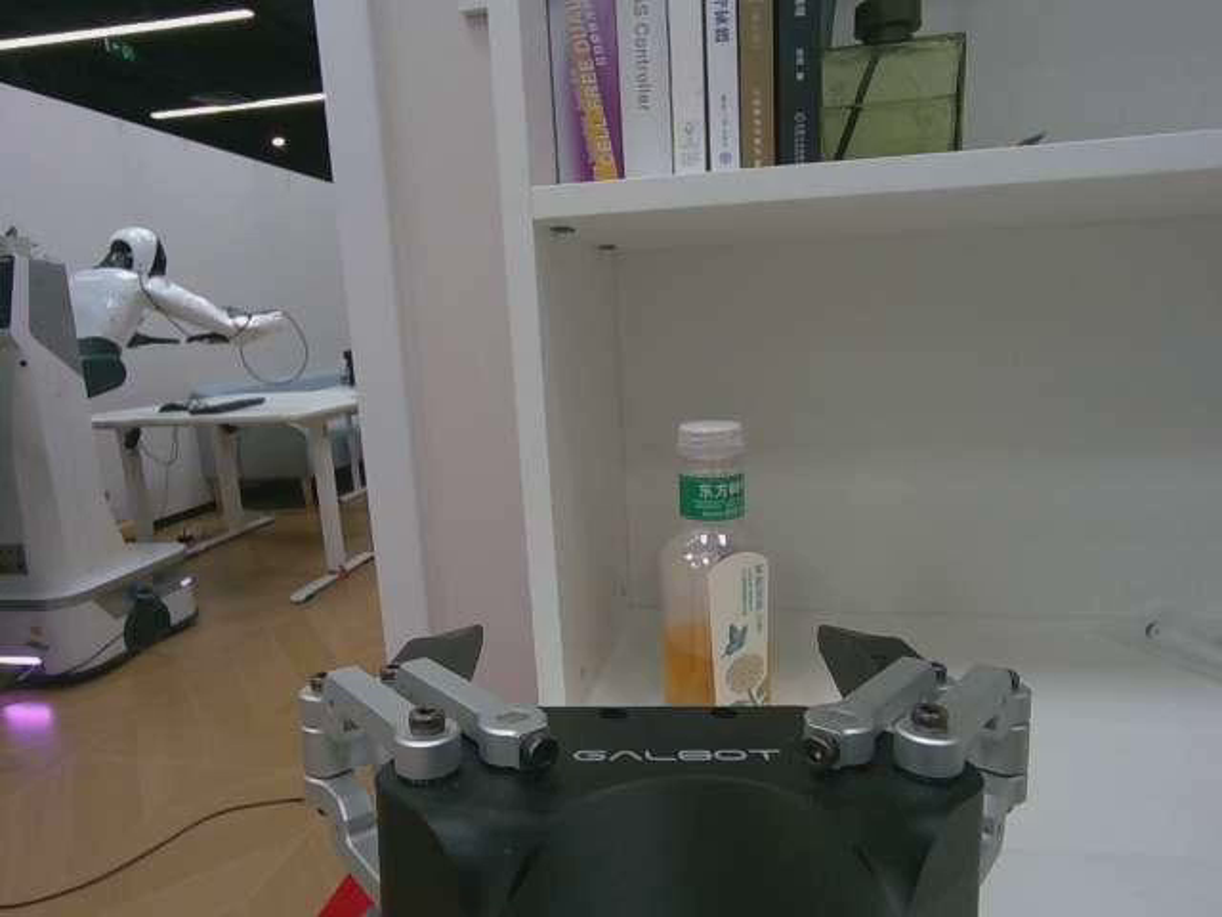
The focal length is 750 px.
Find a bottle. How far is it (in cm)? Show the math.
Location: (715, 581)
Endpoints: (661, 565), (766, 561)
Apparent size = sqrt((766 - 661)**2 + (565 - 561)**2) = 105 px
Actual size ~ 6.5 cm
Distance = focal length * actual size / apparent size = 750 * 6.5 / 105 = 46.4 cm
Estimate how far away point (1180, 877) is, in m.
0.333
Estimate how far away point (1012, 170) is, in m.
0.372
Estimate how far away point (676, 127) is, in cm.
44.9
